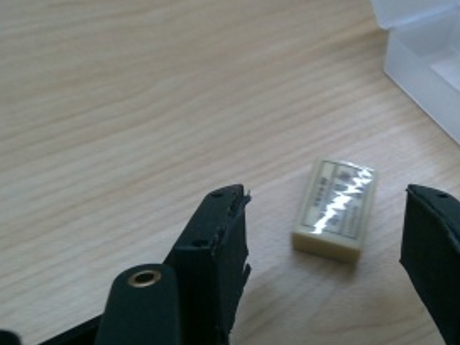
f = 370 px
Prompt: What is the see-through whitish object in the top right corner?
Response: A plastic box

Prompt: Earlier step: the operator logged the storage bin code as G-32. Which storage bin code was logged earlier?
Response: The storage bin code logged earlier was G-32.

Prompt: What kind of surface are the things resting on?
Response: A light wood-grain surface

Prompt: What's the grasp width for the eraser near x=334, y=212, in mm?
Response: 22mm

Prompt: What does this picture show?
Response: A small beige block with a shiny label lies on a wood-grain surface between two dark gripper fingers, with part of a translucent plastic box in the upper right corner.

